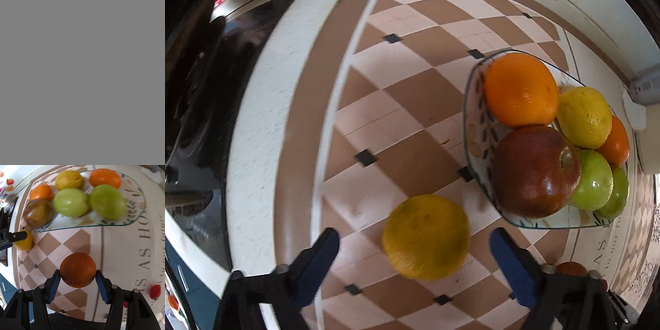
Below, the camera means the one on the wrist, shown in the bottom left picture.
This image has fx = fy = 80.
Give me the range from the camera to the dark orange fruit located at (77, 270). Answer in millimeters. 93 millimeters
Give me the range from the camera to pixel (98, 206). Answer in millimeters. 98 millimeters
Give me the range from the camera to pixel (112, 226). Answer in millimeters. 133 millimeters
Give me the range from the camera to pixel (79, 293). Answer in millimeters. 143 millimeters
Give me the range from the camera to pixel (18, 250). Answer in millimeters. 208 millimeters
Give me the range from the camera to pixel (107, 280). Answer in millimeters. 86 millimeters
